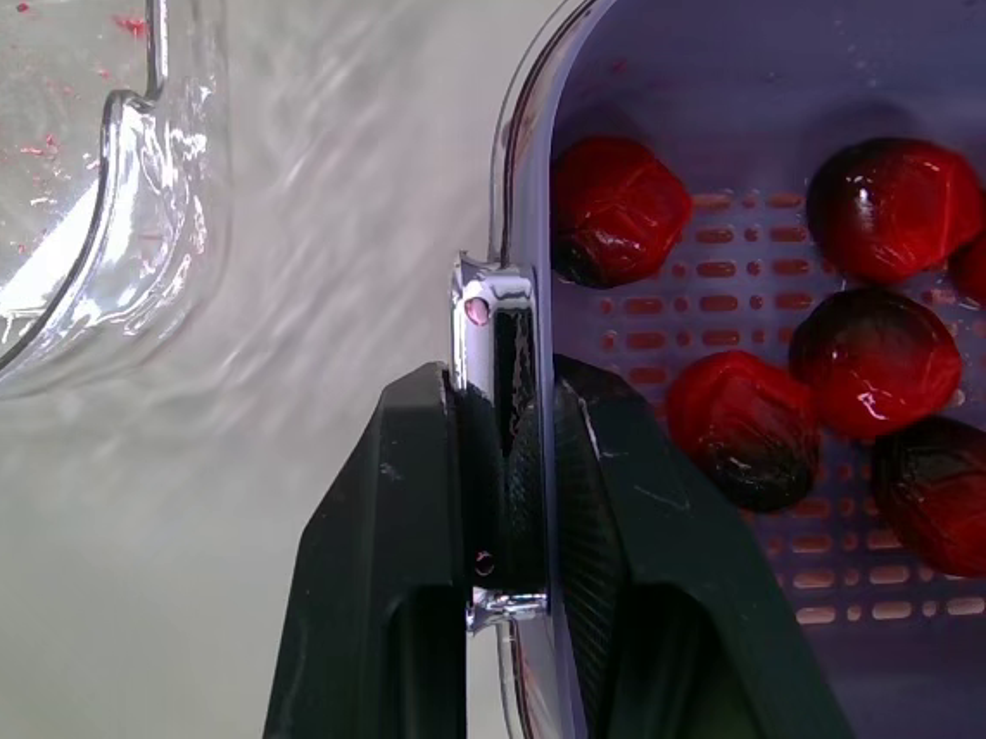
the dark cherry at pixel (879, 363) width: 3cm
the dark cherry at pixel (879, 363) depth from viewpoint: 13cm
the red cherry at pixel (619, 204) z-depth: 13cm
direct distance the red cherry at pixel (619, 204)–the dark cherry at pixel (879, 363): 6cm
